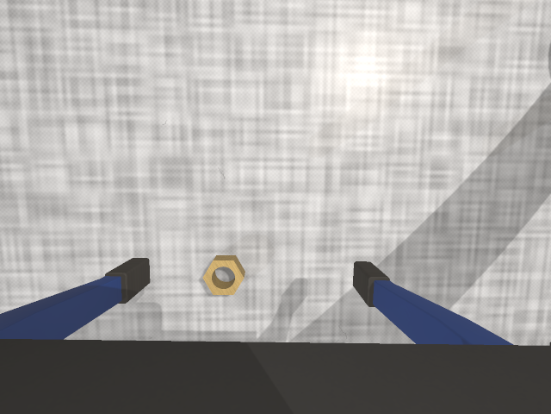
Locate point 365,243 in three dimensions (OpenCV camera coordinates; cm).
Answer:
(7.0, 2.8, 20.8)

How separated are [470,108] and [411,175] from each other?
6.5 cm

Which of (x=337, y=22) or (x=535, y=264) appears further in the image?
(x=535, y=264)

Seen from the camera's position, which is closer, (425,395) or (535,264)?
(425,395)

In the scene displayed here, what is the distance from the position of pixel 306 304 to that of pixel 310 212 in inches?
2.86

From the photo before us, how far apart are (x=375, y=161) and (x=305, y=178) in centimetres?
5.5

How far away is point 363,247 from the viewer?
208mm

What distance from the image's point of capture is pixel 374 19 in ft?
0.625

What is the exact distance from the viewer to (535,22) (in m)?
0.195

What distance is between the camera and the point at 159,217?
0.200 metres

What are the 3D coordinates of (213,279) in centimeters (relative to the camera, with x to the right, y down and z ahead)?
(-4.5, 5.4, 19.7)

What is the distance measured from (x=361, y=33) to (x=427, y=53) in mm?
51

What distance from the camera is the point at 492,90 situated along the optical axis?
7.84 inches

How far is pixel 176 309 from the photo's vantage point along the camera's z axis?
208 mm

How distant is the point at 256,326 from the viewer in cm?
21.2

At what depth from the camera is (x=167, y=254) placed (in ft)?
0.667

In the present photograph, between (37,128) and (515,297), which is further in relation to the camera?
(515,297)
